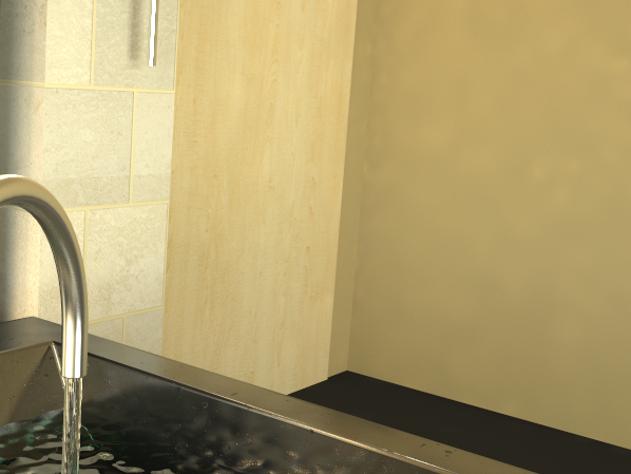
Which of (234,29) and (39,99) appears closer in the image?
(39,99)

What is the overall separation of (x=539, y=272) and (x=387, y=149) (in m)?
0.84

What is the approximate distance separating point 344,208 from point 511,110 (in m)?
0.82

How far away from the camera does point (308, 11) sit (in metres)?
3.62

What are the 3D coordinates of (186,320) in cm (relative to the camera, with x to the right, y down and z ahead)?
(-46, 29, 329)

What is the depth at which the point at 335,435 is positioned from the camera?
144cm

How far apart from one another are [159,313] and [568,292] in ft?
5.72

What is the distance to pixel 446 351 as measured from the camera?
401 cm

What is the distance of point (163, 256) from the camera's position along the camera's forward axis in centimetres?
266

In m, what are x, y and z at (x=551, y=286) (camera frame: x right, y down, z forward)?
(0.92, 0.19, 3.72)

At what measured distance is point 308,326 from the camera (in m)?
3.96

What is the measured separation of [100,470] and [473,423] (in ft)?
8.10

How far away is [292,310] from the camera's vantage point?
3.84 m

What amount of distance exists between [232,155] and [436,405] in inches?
54.8

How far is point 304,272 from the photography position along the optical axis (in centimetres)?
387

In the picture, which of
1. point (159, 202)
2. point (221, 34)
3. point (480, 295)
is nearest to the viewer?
point (159, 202)

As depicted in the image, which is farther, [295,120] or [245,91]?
[295,120]

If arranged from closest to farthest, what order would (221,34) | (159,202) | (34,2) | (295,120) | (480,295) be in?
1. (34,2)
2. (159,202)
3. (221,34)
4. (295,120)
5. (480,295)

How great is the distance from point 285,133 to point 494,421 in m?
1.42

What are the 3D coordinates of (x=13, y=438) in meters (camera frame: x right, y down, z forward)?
(-0.52, 0.35, 1.60)

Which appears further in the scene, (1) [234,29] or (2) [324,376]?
(2) [324,376]

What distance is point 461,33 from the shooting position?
12.6 ft

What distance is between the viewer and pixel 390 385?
163 inches
